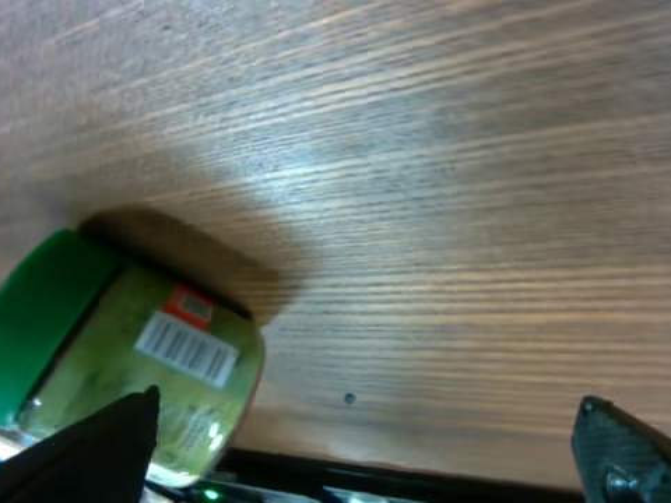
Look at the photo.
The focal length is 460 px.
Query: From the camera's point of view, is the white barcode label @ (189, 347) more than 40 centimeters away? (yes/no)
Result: No.
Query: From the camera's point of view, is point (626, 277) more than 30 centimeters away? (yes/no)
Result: No.
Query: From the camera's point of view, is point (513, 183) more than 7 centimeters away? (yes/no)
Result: Yes.
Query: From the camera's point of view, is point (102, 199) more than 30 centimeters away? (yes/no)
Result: No.
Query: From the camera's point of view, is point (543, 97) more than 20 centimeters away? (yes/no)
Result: No.
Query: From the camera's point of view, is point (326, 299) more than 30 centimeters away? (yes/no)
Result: No.
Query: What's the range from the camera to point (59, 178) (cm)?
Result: I'd say 15.2 centimeters.
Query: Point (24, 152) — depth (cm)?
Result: Maybe 14.8 centimeters.
